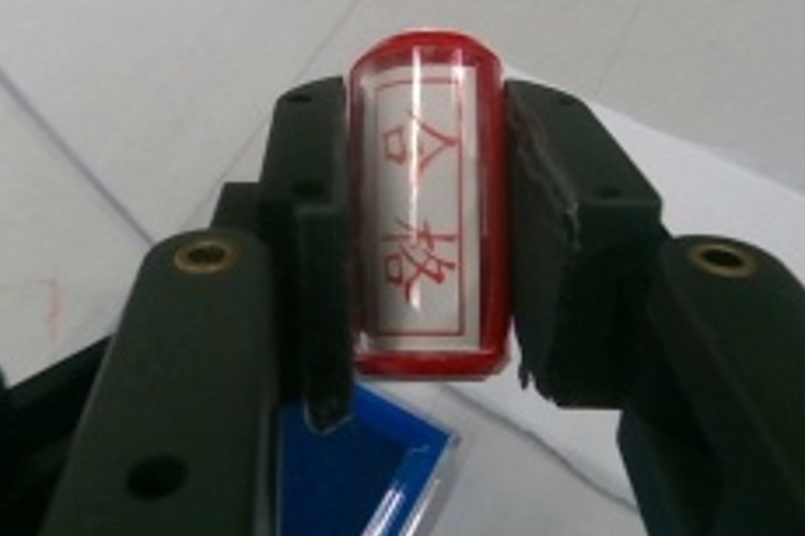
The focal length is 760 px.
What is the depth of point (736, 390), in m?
0.062
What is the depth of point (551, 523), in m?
0.193
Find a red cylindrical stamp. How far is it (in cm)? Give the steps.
Location: (428, 278)
Edges: (424, 32), (432, 376)
Span in the image = √((432 - 424)² + (376 - 32)²) = 344 px
Physical span ≈ 4.8 cm
Depth = focal length × physical span / span in the image = 760 × 4.8 / 344 = 10.6 cm
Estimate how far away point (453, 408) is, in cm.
20.6
